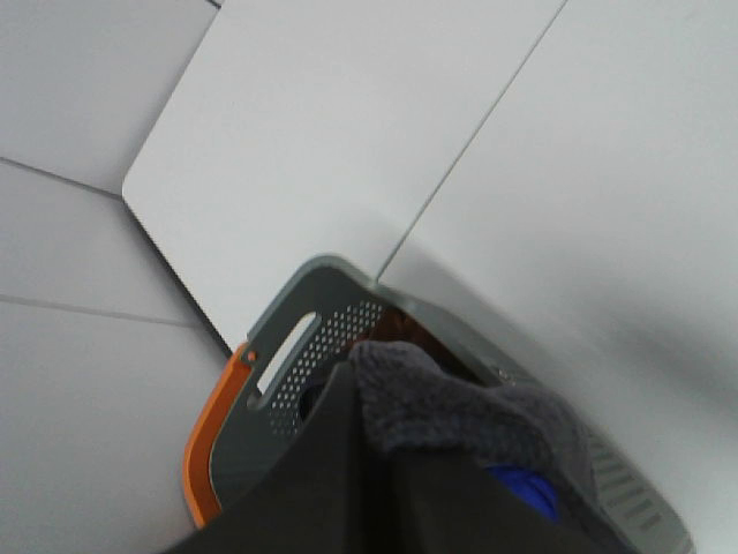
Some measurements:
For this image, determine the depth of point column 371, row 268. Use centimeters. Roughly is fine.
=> I'd estimate 70 cm.
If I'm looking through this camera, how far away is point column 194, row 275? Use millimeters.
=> About 909 mm.
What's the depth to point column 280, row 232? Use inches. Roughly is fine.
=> I'd say 32 in.
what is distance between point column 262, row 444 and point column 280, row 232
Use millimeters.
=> Somewhere around 324 mm.
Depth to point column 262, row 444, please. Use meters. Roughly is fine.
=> 0.58 m.
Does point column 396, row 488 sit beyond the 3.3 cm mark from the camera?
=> Yep.
